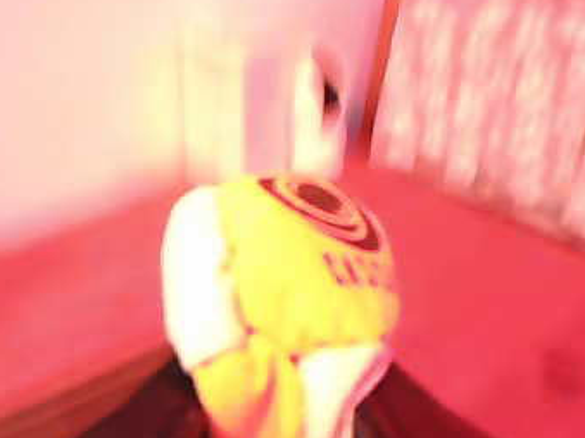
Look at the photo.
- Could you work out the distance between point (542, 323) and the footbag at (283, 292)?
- 0.518 m
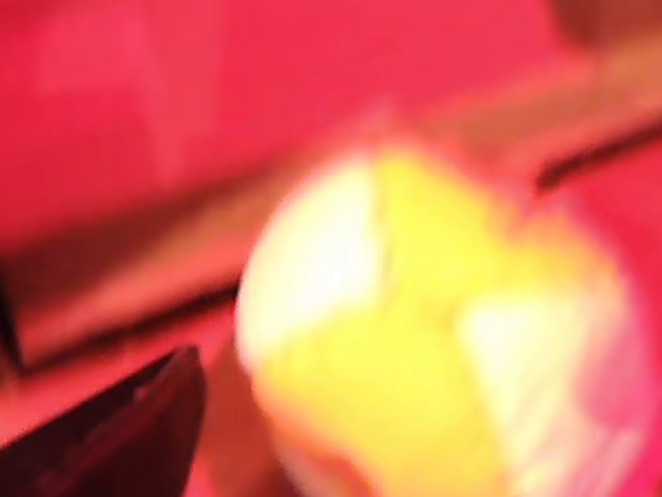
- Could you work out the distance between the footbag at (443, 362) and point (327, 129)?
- 0.065 m
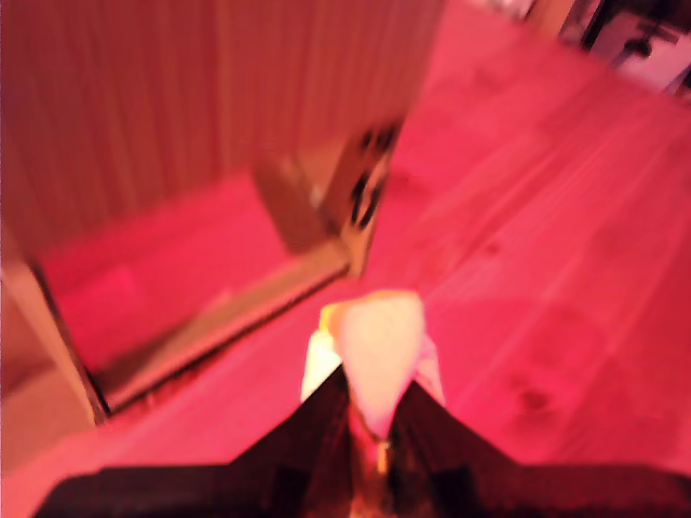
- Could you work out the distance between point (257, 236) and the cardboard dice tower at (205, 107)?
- 0.116 m
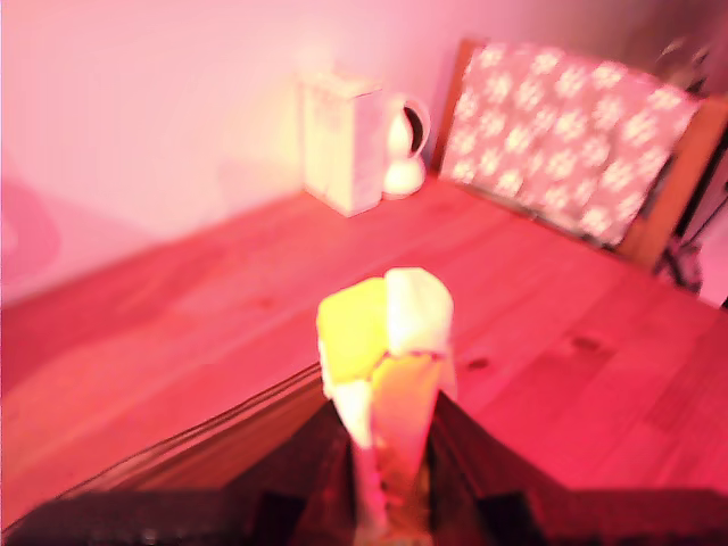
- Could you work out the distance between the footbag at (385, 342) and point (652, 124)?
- 0.573 m
